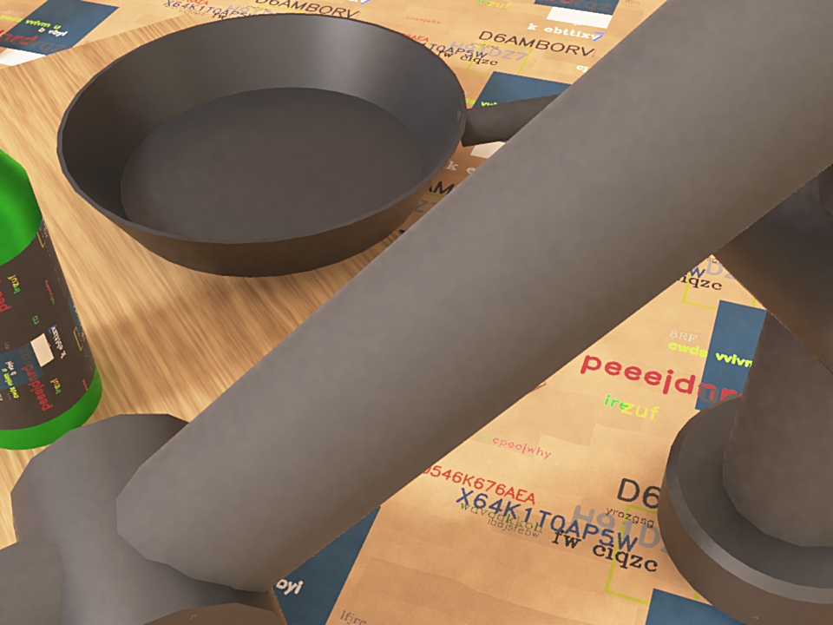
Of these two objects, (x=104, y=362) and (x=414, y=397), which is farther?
(x=104, y=362)

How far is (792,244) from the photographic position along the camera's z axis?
1.029ft

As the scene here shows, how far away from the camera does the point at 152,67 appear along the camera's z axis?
0.664m

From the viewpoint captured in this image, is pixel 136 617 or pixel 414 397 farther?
pixel 136 617

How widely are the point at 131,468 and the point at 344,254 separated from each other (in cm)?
23.7

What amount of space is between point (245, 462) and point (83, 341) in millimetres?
205

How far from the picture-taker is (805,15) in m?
0.235

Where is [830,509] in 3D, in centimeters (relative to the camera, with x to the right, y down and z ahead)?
(15.3, 7.3, 37.7)

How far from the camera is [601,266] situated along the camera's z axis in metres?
0.265

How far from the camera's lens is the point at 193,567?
322mm

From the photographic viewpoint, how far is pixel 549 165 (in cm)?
26.4

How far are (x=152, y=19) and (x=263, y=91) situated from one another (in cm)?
15.1

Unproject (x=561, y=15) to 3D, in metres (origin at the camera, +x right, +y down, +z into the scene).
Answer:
(0.110, -0.225, 0.770)

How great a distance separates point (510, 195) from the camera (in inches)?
10.61

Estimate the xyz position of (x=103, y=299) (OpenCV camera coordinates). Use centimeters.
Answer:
(-17.1, -0.7, 55.5)

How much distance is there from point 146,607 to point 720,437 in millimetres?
246

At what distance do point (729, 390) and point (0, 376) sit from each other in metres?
0.340

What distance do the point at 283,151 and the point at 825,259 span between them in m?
0.406

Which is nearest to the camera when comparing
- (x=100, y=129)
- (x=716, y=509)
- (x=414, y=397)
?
(x=414, y=397)

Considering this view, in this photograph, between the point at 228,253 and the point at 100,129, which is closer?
the point at 228,253

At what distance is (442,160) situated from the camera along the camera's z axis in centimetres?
57.8

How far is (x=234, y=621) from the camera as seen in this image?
0.329m

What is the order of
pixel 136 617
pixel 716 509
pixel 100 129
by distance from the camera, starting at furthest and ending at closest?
1. pixel 100 129
2. pixel 716 509
3. pixel 136 617
